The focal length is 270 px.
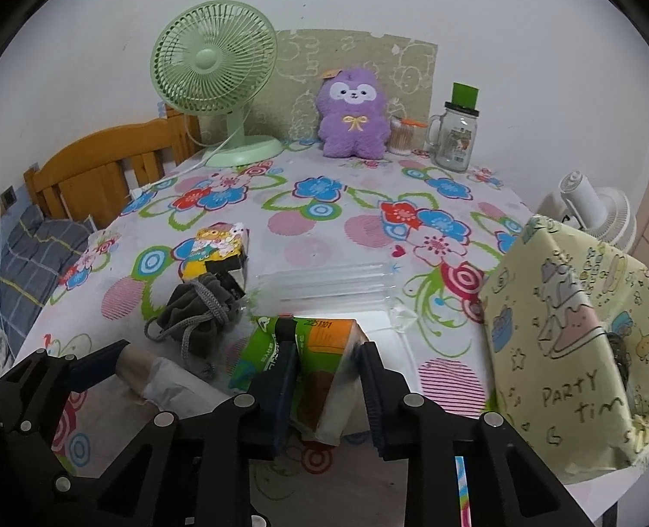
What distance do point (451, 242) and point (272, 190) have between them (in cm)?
24.9

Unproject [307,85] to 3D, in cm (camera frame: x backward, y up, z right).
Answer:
(-51.9, 41.7, -4.0)

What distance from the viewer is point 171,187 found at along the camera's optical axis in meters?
0.40

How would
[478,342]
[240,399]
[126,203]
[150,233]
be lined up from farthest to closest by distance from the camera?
[126,203] > [150,233] > [478,342] > [240,399]

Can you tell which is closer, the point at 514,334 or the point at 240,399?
the point at 240,399

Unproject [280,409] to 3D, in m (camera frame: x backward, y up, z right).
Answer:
(-0.074, -0.046, -0.014)

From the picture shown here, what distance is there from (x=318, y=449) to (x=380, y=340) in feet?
0.25

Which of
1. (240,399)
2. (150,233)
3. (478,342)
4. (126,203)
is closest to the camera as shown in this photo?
(240,399)

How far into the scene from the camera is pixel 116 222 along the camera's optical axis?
12.64 inches

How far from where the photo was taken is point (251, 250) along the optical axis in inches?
10.27

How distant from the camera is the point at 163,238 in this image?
11.08 inches

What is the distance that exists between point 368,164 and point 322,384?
440 mm

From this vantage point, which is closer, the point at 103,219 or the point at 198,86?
the point at 198,86

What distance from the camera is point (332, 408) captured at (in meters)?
0.10

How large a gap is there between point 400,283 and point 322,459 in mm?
158

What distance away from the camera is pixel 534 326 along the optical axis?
0.376 feet

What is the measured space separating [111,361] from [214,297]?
0.09 meters

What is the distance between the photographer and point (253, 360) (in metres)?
0.14

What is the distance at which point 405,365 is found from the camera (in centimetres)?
14.4

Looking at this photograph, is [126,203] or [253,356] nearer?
[253,356]

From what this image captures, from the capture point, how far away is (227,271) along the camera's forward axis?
0.19 meters

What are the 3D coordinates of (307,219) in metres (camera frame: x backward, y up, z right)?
(-0.307, 0.052, -0.019)

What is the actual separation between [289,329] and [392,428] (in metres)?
0.07
